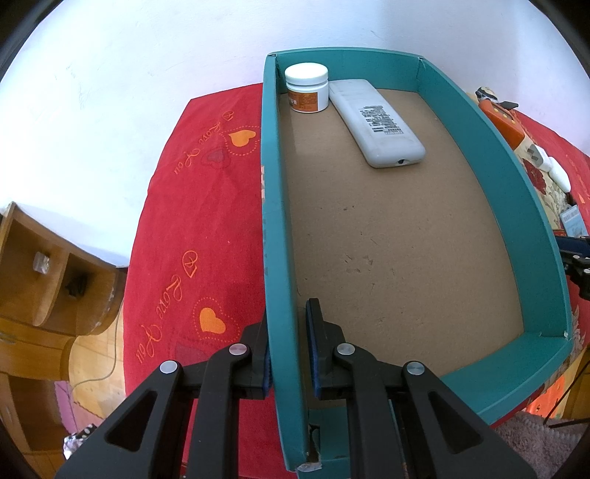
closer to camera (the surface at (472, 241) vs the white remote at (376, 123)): The surface at (472, 241)
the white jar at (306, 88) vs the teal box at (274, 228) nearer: The teal box
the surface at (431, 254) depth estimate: 13 cm
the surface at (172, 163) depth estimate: 19 cm
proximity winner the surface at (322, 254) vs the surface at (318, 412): The surface at (318, 412)
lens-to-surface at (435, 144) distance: 17 cm
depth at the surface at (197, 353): 13 cm
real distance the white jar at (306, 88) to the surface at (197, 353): 24 cm
